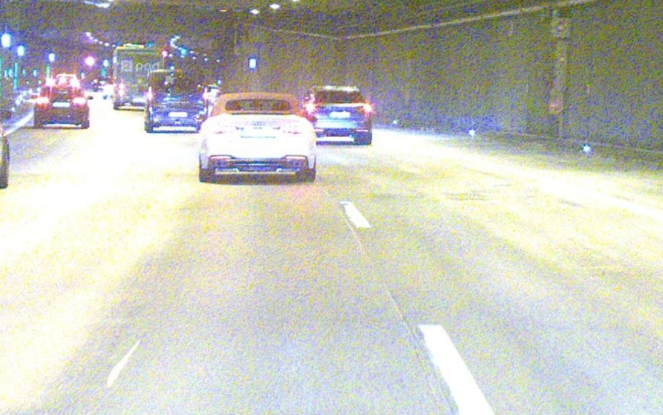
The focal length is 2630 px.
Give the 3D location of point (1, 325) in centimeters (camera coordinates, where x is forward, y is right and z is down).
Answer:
(1636, -203, 72)

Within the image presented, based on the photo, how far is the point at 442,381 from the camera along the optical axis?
1326cm

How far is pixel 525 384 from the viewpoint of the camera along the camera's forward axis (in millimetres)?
13193

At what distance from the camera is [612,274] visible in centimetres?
2042

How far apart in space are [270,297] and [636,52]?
138ft

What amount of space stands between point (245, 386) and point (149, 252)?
10.1 metres

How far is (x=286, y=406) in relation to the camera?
484 inches

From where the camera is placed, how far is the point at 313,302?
18025mm

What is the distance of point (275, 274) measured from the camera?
20.2 metres

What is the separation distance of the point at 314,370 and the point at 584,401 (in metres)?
1.85

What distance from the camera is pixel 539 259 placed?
2231 cm

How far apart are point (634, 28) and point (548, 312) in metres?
43.5

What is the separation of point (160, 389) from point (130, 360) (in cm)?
126

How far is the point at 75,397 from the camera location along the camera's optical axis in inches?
495

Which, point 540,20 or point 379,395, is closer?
point 379,395

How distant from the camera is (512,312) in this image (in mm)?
17394

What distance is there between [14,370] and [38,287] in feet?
18.3

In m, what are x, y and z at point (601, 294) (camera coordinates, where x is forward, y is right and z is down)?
(18.82, 1.93, 0.62)

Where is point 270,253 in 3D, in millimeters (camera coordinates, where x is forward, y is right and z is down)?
(23099, -535, 403)
